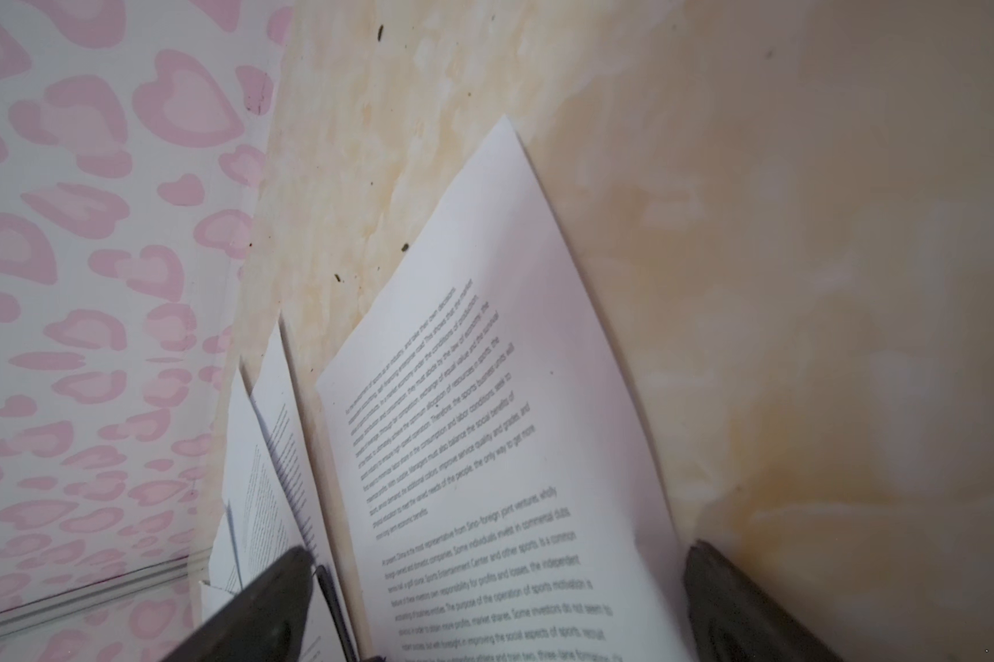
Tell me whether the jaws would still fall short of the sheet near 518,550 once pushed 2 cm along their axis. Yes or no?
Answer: yes
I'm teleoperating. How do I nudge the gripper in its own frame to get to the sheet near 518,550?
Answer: right: 0.9 cm, down: 3.6 cm and forward: 3.2 cm
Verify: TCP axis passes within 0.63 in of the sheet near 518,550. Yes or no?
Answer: no
